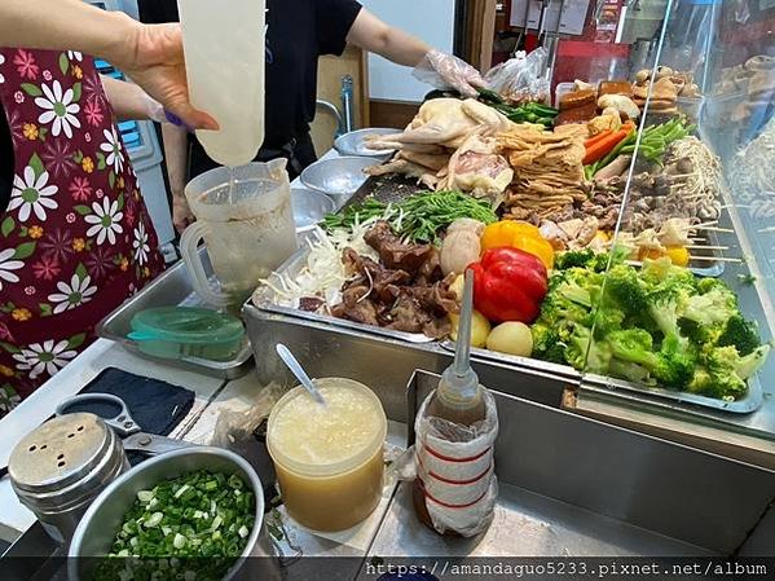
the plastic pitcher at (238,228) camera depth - 98.7 cm
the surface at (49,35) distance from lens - 79.6 cm
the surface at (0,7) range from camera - 75.6 cm
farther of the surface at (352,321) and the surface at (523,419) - the surface at (352,321)
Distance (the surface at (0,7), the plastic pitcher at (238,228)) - 39.4 cm
